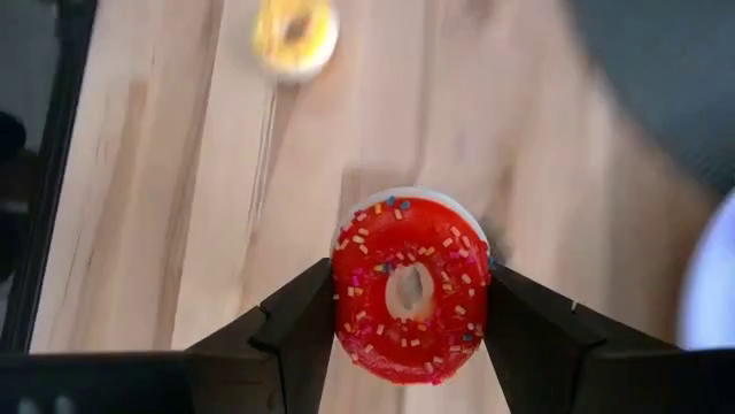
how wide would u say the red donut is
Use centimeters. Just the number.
3.6
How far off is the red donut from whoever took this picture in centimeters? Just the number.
8.9
